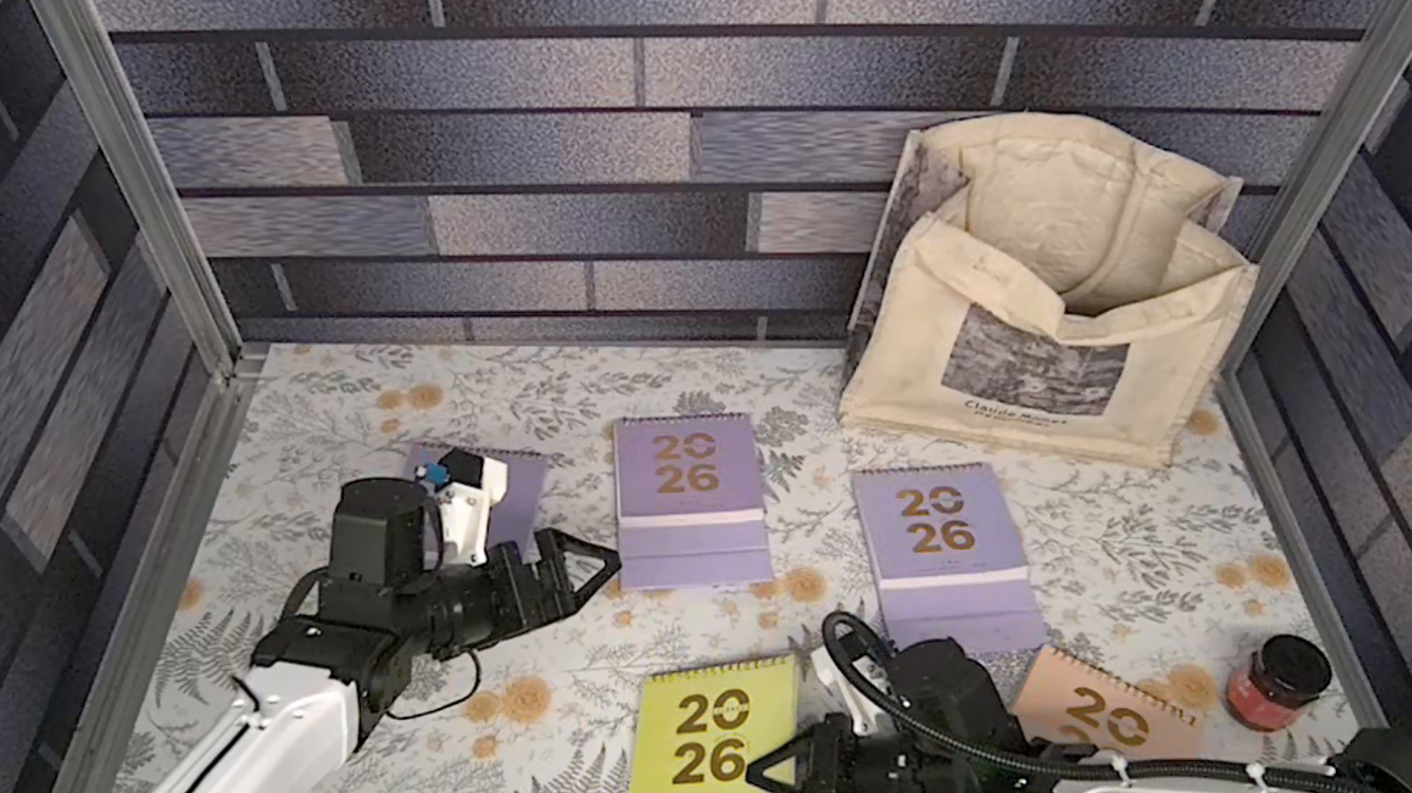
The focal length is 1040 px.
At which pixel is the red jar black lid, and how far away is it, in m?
(1274, 681), 0.879 m
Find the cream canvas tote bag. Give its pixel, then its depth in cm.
(1057, 279), 115.0 cm
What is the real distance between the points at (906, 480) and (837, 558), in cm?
12.3
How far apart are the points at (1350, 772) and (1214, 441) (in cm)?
71.8
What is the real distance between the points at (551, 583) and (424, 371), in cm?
54.8
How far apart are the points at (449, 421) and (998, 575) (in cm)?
61.0
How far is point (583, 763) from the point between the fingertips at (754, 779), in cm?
15.8
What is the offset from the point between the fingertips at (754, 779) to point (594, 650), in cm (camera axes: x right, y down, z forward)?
-14.0, -8.0, 13.0
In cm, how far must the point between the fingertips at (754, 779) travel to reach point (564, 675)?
21.3
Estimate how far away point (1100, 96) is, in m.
1.038
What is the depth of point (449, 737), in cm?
93.0
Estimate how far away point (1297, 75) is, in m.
1.012
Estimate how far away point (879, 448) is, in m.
1.146
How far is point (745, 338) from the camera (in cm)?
128.2
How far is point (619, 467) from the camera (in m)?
1.105
